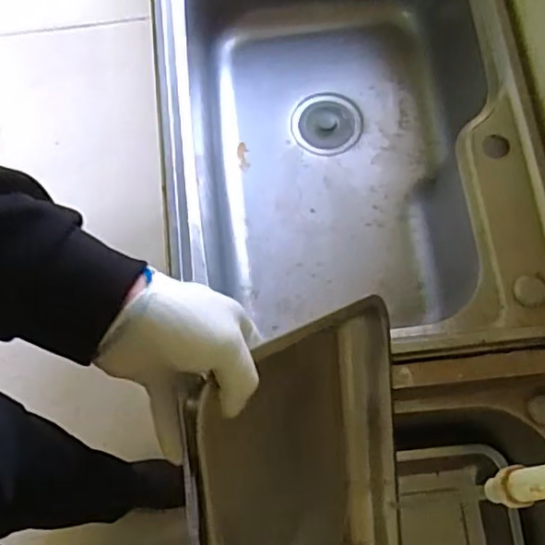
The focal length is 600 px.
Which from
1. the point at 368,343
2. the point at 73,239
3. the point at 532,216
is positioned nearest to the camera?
the point at 73,239

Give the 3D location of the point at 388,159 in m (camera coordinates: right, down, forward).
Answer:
(0.179, -0.169, 0.935)

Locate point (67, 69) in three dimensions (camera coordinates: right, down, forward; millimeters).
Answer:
(-586, -574, 1823)

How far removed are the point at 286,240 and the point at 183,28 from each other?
370 mm

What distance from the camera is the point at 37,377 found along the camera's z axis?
1291 millimetres

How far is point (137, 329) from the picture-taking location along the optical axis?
350 mm

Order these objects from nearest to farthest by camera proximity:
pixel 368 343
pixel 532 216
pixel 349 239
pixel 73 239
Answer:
pixel 73 239 < pixel 368 343 < pixel 532 216 < pixel 349 239

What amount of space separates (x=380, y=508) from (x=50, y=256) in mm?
460

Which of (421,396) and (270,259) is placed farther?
(270,259)

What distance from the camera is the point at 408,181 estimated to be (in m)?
0.904

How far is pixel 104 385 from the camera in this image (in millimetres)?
1311

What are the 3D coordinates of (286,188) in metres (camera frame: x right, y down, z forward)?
(0.022, -0.124, 0.928)

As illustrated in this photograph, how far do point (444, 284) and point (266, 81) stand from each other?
427mm

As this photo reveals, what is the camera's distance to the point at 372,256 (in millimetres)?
853

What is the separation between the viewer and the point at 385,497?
624 millimetres

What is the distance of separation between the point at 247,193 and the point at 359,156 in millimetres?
182

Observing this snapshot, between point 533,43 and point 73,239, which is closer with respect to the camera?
point 73,239

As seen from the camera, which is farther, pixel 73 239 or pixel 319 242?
pixel 319 242

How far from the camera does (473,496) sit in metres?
0.733

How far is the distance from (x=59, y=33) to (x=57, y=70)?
0.334ft

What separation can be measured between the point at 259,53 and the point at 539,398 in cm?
67.2

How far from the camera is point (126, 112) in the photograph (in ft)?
6.062

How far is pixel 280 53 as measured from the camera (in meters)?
0.997
